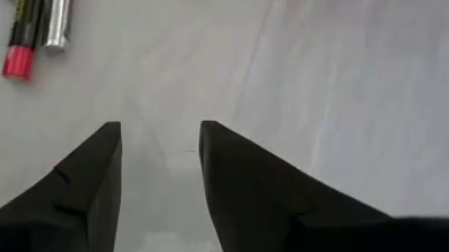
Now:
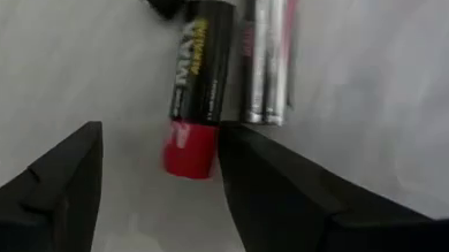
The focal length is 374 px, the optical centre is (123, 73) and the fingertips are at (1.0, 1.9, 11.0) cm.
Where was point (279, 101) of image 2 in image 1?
[61, 34]
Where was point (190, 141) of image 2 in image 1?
[14, 55]
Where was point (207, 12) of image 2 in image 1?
out of view
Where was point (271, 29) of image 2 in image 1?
out of view
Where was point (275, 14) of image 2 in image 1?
out of view
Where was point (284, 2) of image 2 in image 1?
out of view
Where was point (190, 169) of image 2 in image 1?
[15, 70]
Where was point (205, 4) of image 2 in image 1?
out of view
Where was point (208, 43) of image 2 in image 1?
[26, 3]
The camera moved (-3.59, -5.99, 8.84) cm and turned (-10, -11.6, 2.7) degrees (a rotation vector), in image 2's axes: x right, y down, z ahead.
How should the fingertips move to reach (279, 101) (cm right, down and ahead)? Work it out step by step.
Match in image 1: (61, 34)
Lens distortion: small
Corrected for the turn = (61, 34) rotated by (10, 11.6, -2.7) degrees = (133, -32)
Parallax in x = 133 - 279 = -146 px
Pixels from centre = 133 - 123 = 10 px
Depth = (focal length · move right - pixels from centre · move ahead) / parallax = (374 · (-3.59) - 10 · 8.84) / (-146) = (-1342.66 - 88.4) / (-146) = -1431.06 / (-146) = 9.8 cm
Right of the camera = (x - centre x) · depth / focal length = (279 - 123) · 9.8 / 374 = 4.1 cm
Down from the camera = (y - centre y) · depth / focal length = (101 - 73) · 9.8 / 374 = 0.7 cm
From the fingertips = (right, down, depth) - fingertips = (4.1, 0.7, 9.8) - (1.0, 1.9, 11.0) = (3.1, -1.2, -1.2) cm
Is that point where the fingertips would close? maybe
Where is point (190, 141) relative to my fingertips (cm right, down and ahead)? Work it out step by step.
Match in image 1: (14, 55)
Lens distortion: small
Corrected for the turn = (14, 55) rotated by (10, 11.6, -2.7) degrees = (89, -7)
Parallax in y = -7 - 141 = -148 px
Pixels from centre = -7 - 73 = -80 px
Depth = (focal length · move down - pixels from centre · move ahead) / parallax = (374 · (-5.99) - (-80) · 8.84) / (-148) = (-2240.26 - (-707.2)) / (-148) = -1533.06 / (-148) = 10.4 cm
Right of the camera = (x - centre x) · depth / focal length = (190 - 123) · 10.4 / 374 = 1.9 cm
Down from the camera = (y - centre y) · depth / focal length = (141 - 73) · 10.4 / 374 = 1.9 cm
From the fingertips = (right, down, depth) - fingertips = (1.9, 1.9, 10.4) - (1.0, 1.9, 11.0) = (0.9, 0.0, -0.6) cm
Is that point where the fingertips would close? yes
